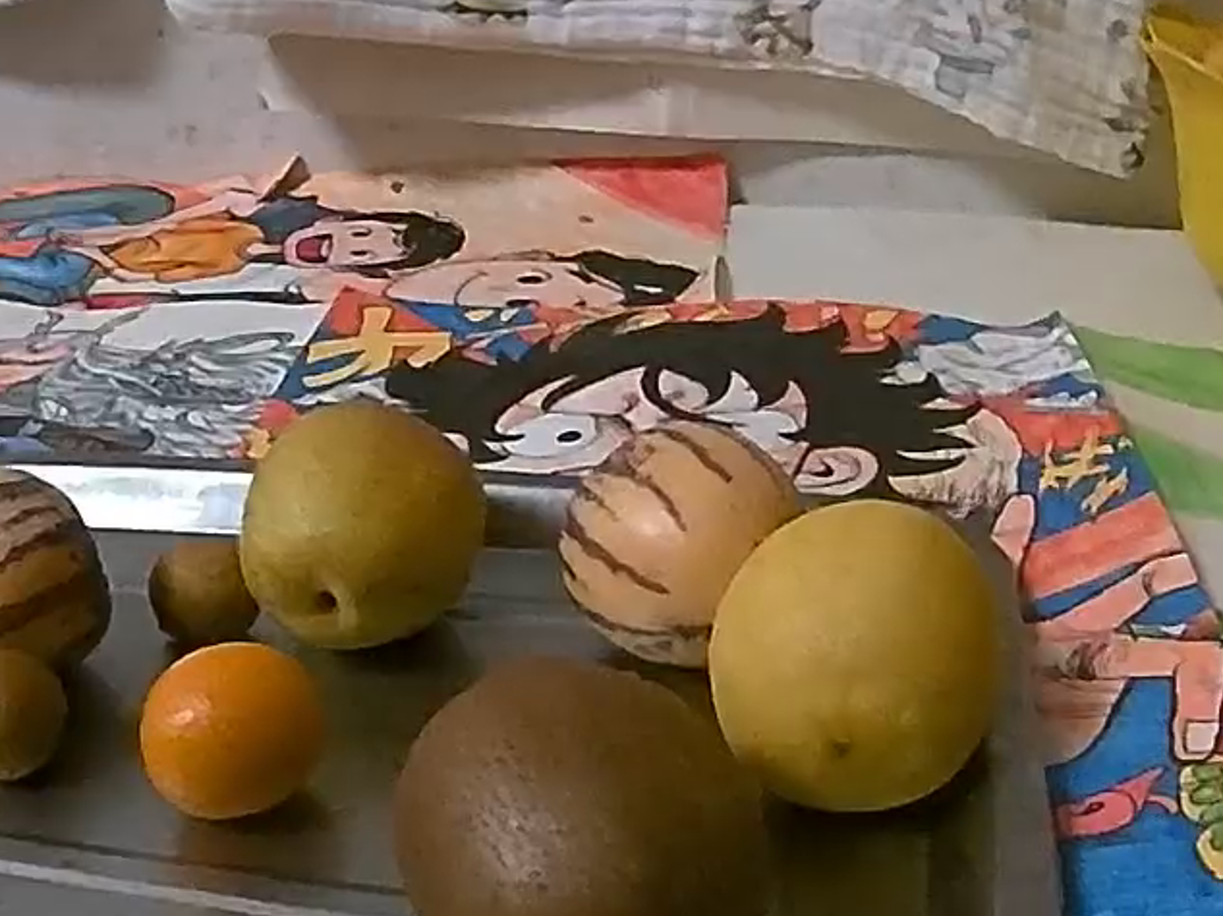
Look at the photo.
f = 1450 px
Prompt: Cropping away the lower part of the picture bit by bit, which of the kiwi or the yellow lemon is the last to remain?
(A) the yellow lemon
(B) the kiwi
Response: A

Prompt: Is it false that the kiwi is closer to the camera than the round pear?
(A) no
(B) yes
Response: A

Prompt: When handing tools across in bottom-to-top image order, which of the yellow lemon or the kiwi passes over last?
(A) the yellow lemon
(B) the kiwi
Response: A

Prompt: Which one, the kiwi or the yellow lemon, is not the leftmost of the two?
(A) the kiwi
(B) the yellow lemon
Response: B

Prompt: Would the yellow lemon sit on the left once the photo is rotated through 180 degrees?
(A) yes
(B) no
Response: A

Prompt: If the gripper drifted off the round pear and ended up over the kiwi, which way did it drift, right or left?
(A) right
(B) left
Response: A

